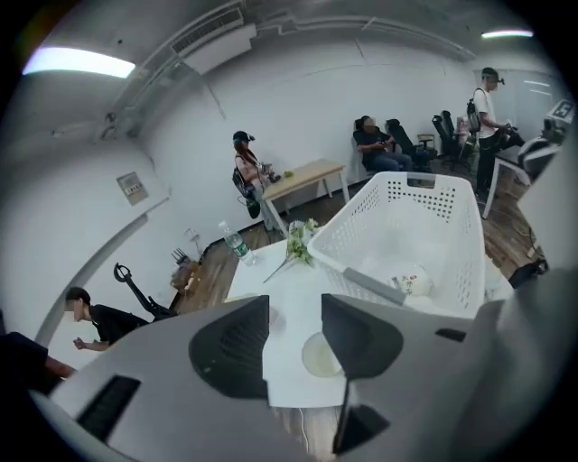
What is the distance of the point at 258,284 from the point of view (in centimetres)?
50.2

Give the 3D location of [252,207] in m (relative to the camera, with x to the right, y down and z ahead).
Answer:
(-0.626, -0.357, 2.079)

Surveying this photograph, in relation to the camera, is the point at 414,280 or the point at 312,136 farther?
the point at 312,136

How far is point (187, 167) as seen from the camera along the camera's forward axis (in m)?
2.029

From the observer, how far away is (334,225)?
27.2cm

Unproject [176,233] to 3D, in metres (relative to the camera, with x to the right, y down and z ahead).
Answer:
(-2.303, 0.052, 2.245)

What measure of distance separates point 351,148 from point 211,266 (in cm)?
336.7

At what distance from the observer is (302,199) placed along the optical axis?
2583 millimetres

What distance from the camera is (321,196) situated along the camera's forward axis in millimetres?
2568

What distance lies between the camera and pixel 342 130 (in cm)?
195.0

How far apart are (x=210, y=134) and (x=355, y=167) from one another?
8.619 ft

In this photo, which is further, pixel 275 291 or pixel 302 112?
pixel 302 112

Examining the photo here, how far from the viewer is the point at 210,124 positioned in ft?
5.668

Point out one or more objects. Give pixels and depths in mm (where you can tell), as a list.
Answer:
- pale cup [321, 354]
- floral cup [407, 281]
- basket [405, 226]: 354 mm

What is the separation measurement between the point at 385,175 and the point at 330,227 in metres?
0.268

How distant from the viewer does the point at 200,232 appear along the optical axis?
9.017 ft

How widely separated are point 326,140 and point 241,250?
2330 mm

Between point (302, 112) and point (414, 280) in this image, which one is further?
point (302, 112)
